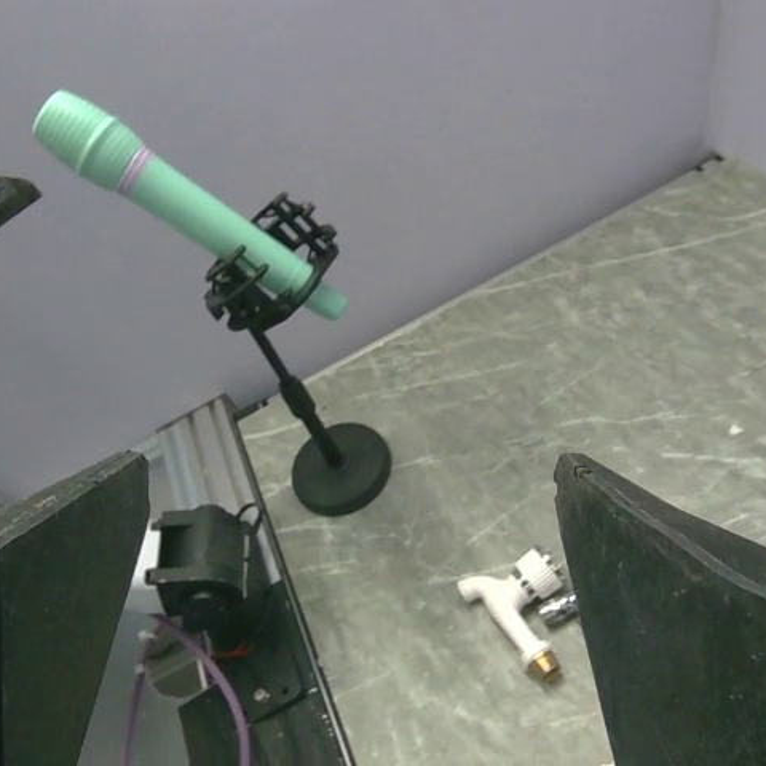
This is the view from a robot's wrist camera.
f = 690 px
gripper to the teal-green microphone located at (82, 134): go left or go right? left
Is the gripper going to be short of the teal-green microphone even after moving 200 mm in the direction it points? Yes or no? Yes.
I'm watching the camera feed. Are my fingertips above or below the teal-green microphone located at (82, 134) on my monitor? Below.
